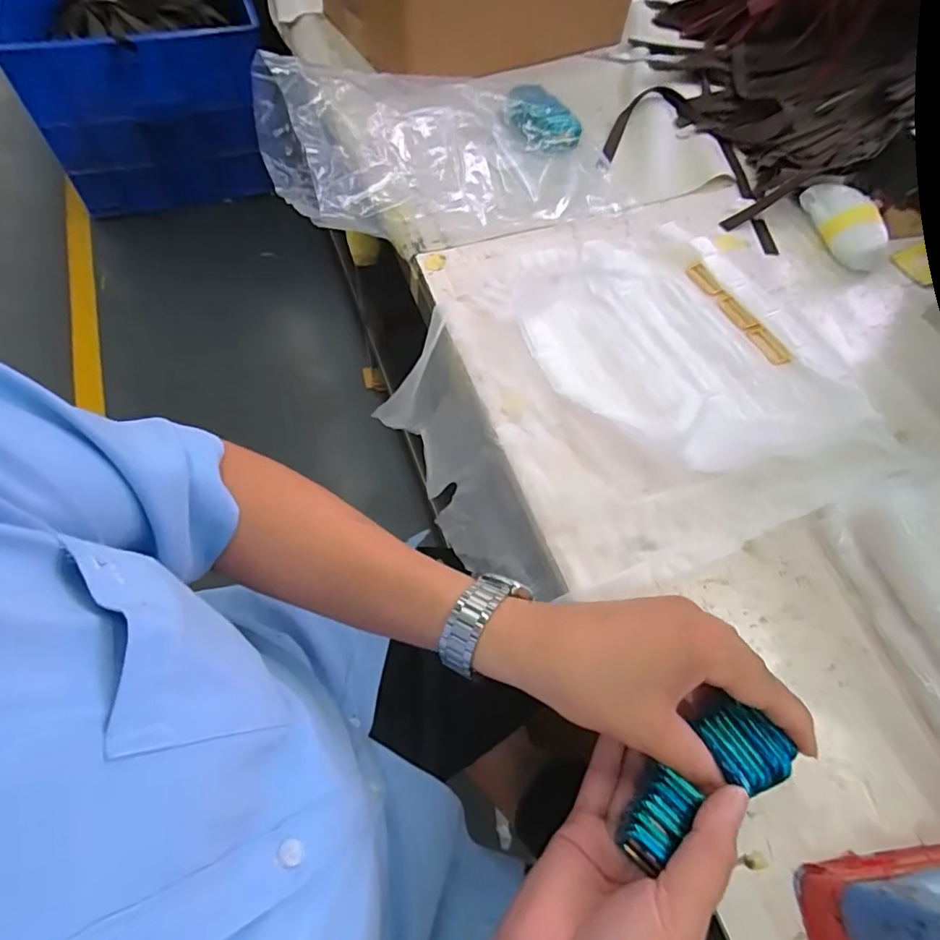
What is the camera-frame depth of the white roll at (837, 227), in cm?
59.3
